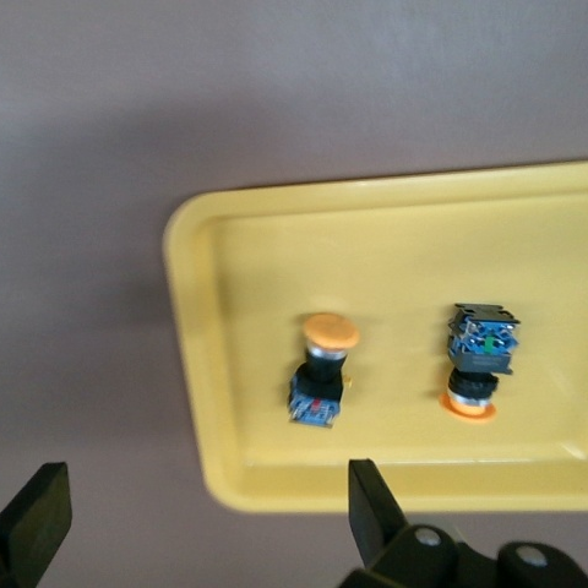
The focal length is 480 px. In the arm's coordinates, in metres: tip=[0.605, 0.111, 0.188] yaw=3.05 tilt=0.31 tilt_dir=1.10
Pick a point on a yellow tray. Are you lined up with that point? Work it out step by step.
Yellow tray: at (529, 239)
Spot straight below the gripper: (253, 277)
Gap right in the image ≈ 0.180 m
Gap up in the image ≈ 0.032 m
Image right, in the arm's axes = (cos(yaw), sin(yaw)) = (cos(3.05), sin(3.05)) = (-0.996, 0.091)
Image up, in the arm's axes = (-sin(yaw), cos(yaw)) = (-0.091, -0.996)
Move = gap right · image right + gap up · image up = 0.180 · (-0.996, 0.091) + 0.032 · (-0.091, -0.996) = (-0.182, -0.015) m
Target = tip + move = (0.605, 0.111) + (-0.182, -0.015) = (0.423, 0.096) m
Length of the move = √((-0.182)² + (-0.015)²) = 0.183 m
Lined up (within 0.02 m)? 0.183 ≥ 0.02, so no
